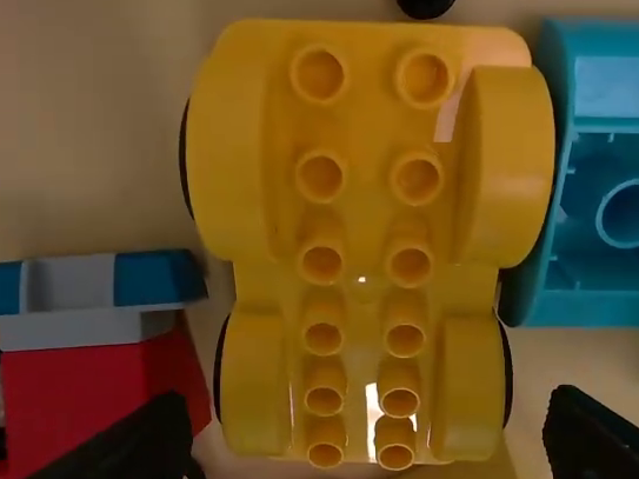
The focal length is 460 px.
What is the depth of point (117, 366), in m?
0.097
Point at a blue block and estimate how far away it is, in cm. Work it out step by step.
Location: (623, 304)
Opposite edges: (614, 328), (620, 21)
Size in pixels = √((620 - 614)² + (328 - 21)²) = 307 px
True size ≈ 6.0 cm
Depth = focal length × true size / size in pixels = 460 × 6.0 / 307 = 9.0 cm
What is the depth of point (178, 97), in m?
0.096
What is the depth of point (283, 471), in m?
0.143
